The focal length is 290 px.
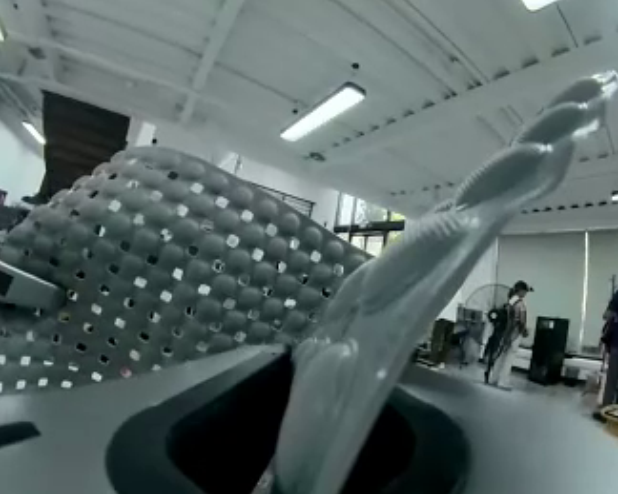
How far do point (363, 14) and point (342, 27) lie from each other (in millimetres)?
189

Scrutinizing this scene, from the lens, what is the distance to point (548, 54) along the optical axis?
1350mm

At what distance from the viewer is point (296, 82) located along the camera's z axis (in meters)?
2.29

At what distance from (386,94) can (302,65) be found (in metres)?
0.78

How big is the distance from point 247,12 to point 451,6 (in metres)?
1.34

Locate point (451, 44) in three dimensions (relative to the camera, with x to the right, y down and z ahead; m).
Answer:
(0.981, -1.325, 1.541)

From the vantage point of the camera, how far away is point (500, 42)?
1401mm

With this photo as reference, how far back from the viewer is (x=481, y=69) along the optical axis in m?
1.69

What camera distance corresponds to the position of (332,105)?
81.49 inches

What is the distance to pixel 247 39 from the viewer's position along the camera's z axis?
71.70 inches

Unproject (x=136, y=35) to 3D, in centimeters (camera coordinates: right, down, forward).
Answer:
(-148.4, -175.5, 181.3)

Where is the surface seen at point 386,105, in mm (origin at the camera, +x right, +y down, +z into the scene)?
(728, -1286, 2415)

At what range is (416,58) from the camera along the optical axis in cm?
175.2

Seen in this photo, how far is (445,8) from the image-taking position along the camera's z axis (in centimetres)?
127.7

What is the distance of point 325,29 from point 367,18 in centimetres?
31.5

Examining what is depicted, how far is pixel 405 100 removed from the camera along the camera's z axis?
7.468ft

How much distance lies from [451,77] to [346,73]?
2.755 ft

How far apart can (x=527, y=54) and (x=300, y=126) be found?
6.355 ft
